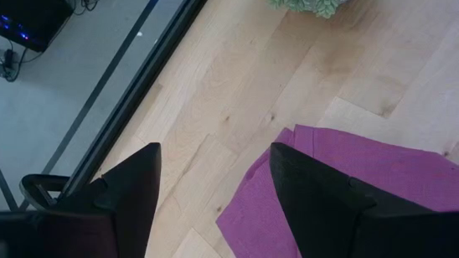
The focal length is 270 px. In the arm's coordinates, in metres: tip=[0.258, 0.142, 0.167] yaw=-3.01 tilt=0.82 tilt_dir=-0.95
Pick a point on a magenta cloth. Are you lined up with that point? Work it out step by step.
Magenta cloth: at (413, 173)
Going straight down, the gripper lands at: (289, 187)
Error right in the image ≈ 0.090 m
Error up in the image ≈ 0.003 m
Image right, in the arm's axes = (cos(yaw), sin(yaw)) = (cos(-3.01), sin(-3.01)) = (-0.991, -0.131)
Image up, in the arm's axes = (-sin(yaw), cos(yaw)) = (0.131, -0.991)
Move = error right × image right + error up × image up = 0.090 × (-0.991, -0.131) + 0.003 × (0.131, -0.991) = (-0.089, -0.015) m
Target = tip + move = (0.258, 0.142) + (-0.089, -0.015) = (0.169, 0.127) m
Length of the move = √((-0.089)² + (-0.015)²) = 0.090 m
Lined up (within 0.02 m)? 0.090 ≥ 0.02, so no
